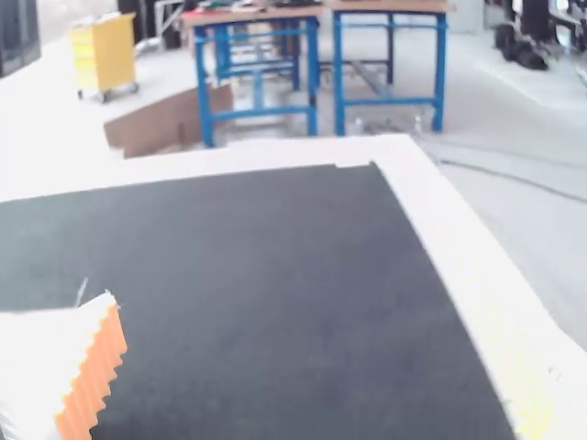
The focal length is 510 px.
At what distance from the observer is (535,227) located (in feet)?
7.568

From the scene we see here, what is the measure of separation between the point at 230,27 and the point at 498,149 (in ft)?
6.447

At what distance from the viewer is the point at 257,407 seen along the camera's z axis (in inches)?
18.71

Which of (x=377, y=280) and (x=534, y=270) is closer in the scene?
(x=377, y=280)

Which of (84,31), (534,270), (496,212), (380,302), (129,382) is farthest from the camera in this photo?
(84,31)

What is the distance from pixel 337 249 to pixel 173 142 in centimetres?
273.1

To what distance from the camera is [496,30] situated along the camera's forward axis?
638.0 cm

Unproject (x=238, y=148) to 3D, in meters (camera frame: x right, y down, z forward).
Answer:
(-0.136, -0.179, 1.091)

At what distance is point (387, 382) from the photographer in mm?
496

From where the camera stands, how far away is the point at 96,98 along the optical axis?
4.629 meters

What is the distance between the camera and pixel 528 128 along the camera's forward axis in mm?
3567

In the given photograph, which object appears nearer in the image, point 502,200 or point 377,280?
point 377,280

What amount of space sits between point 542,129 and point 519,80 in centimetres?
176.5

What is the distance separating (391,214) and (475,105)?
12.089 feet

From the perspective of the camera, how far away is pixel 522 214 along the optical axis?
95.71 inches

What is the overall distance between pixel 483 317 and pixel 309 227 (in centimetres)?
31.2

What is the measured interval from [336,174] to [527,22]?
6.462 metres

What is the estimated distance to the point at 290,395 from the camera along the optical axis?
0.489 meters

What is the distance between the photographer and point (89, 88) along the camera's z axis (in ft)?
14.782

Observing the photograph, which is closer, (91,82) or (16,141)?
(16,141)

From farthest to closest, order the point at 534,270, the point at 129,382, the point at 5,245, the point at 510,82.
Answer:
the point at 510,82, the point at 534,270, the point at 5,245, the point at 129,382

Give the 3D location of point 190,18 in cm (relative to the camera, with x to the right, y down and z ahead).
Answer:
(-65.1, -125.7, 268.6)

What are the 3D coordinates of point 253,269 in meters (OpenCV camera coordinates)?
(-0.063, 0.053, 0.685)
